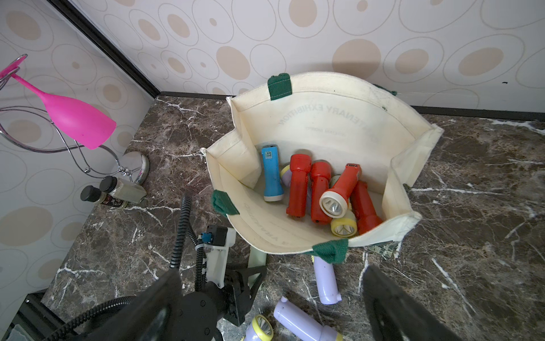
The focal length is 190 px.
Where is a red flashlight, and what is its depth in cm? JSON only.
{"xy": [299, 162], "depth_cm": 39.4}
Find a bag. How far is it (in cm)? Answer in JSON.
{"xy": [328, 114], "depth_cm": 34.0}
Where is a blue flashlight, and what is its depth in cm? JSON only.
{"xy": [273, 194], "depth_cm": 42.3}
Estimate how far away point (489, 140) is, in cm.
39.2
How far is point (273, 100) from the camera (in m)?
0.34
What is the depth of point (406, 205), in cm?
18.5
